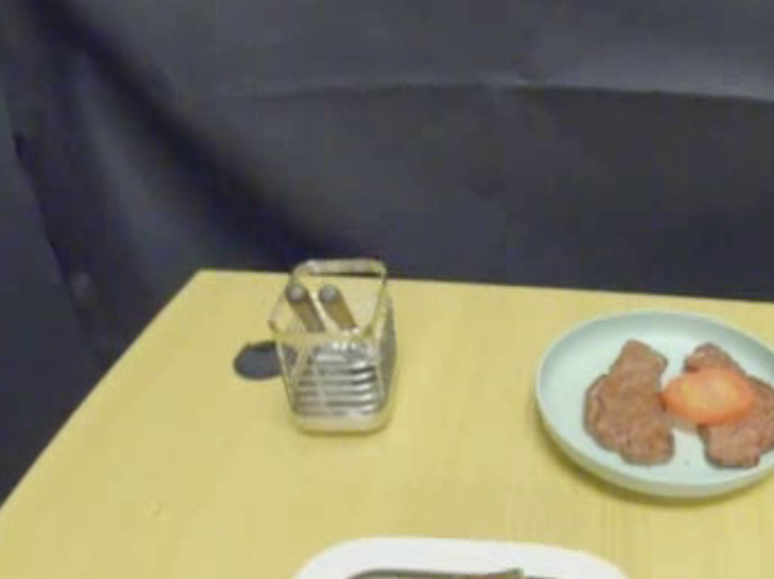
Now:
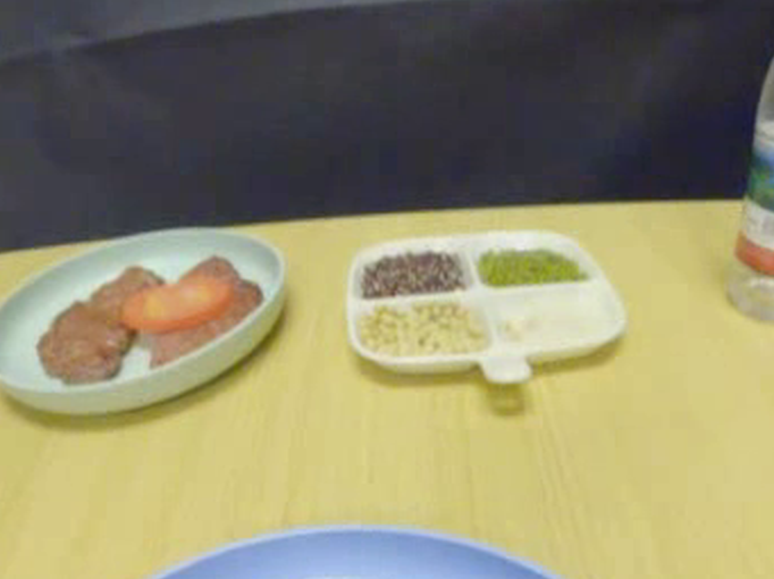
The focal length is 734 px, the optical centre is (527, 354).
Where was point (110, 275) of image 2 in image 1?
[616, 349]
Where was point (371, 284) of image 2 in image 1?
out of view
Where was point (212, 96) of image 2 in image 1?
[654, 164]
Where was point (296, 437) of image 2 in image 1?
out of view
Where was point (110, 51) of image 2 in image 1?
[556, 102]
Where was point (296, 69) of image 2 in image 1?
[734, 152]
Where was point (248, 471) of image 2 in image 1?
out of view
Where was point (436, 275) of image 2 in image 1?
out of view
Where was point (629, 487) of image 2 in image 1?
out of view
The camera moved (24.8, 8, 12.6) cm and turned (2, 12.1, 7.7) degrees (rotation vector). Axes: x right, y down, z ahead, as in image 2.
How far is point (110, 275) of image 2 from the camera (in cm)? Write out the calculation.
In image 1: (616, 349)
Lens distortion: too large to triangulate
Estimated depth ≈ 47.1 cm
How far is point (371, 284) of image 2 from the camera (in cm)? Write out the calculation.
In image 1: out of view, so can't triangulate
Estimated depth ≈ 46.7 cm
